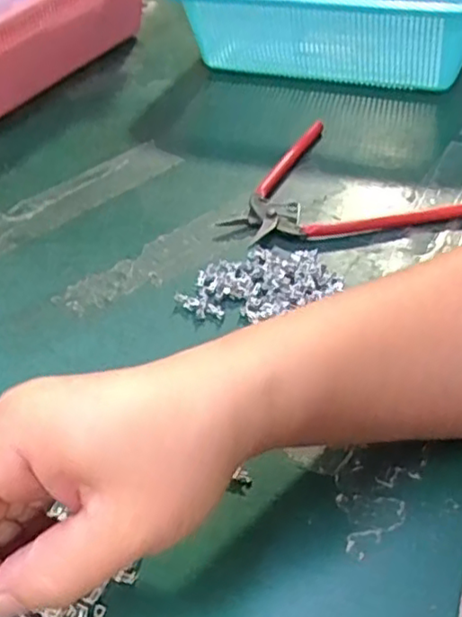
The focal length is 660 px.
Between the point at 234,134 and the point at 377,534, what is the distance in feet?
1.098

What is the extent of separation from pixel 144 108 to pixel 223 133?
0.078m

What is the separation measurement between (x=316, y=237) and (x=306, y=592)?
0.214 meters

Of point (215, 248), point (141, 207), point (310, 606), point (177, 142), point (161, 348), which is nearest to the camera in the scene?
point (310, 606)

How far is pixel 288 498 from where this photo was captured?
10.67 inches

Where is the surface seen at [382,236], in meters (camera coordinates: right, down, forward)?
(0.090, -0.042, 0.391)

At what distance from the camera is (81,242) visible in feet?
1.394

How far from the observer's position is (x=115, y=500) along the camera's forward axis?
0.190m

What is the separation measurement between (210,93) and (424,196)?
0.735ft

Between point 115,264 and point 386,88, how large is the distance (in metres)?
0.268

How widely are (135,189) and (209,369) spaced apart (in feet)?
0.861

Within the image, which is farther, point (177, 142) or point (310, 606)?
point (177, 142)

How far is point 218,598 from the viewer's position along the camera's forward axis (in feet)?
0.796

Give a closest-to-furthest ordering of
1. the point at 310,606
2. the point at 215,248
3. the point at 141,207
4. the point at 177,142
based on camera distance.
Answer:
1. the point at 310,606
2. the point at 215,248
3. the point at 141,207
4. the point at 177,142

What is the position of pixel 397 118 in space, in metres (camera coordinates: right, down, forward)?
(0.124, -0.141, 0.496)

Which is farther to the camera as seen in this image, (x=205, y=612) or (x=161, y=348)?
(x=161, y=348)

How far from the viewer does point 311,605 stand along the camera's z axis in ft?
0.774

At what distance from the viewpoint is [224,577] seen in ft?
0.816

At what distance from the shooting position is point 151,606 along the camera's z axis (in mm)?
242

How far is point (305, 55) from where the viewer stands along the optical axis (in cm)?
52.8

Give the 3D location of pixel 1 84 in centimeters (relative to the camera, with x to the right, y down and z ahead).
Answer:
(-17.7, -17.2, 52.8)

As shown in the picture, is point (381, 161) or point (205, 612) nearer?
point (205, 612)

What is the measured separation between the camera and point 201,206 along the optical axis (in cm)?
43.5
